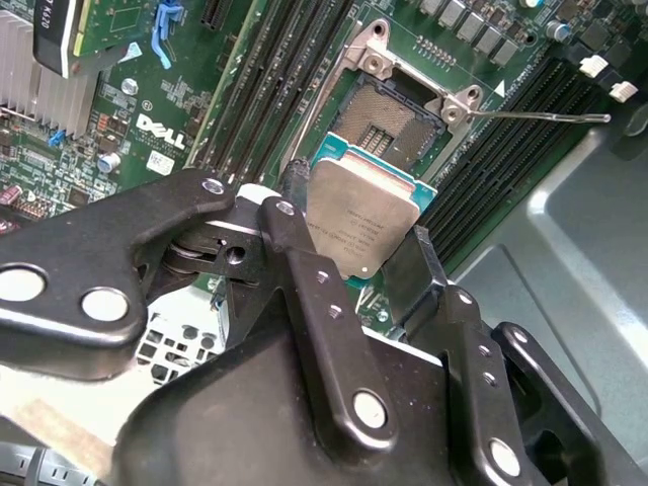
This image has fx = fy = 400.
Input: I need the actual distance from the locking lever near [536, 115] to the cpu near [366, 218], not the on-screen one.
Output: Approximately 11.2 cm
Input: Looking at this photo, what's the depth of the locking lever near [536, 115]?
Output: Approximately 19.3 cm
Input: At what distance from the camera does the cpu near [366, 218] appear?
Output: Approximately 14.8 cm
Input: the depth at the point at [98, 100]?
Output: Approximately 20.2 cm
